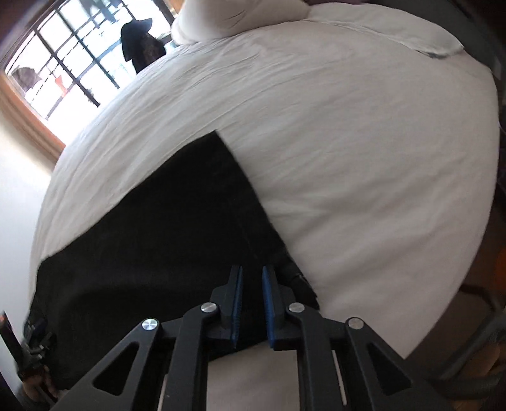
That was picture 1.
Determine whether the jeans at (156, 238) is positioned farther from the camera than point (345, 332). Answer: Yep.
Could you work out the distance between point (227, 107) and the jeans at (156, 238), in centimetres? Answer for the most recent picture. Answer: 18.5 cm.
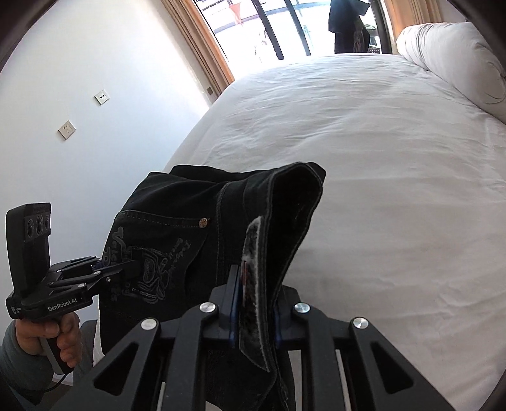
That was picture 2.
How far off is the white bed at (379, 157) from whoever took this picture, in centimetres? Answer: 26.2 cm.
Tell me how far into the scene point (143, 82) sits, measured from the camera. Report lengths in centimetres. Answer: 104.3 cm.
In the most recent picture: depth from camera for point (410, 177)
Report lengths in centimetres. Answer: 22.0 cm.
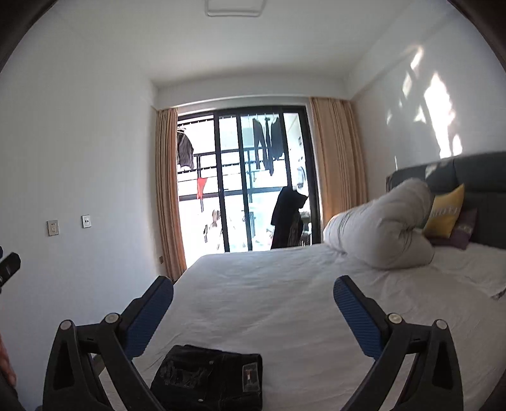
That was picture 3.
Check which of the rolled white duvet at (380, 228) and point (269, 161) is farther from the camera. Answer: Point (269, 161).
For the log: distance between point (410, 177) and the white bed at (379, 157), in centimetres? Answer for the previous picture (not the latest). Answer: 6.1 cm.
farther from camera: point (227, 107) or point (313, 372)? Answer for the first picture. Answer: Point (227, 107).
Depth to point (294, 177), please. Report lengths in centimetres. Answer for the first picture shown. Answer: 15.2 cm.
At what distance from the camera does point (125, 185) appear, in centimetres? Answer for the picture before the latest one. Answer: 98.4 cm.
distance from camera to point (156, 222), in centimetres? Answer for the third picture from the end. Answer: 16.5 cm.
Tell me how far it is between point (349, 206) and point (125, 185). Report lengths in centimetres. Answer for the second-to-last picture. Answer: 116.0 cm.
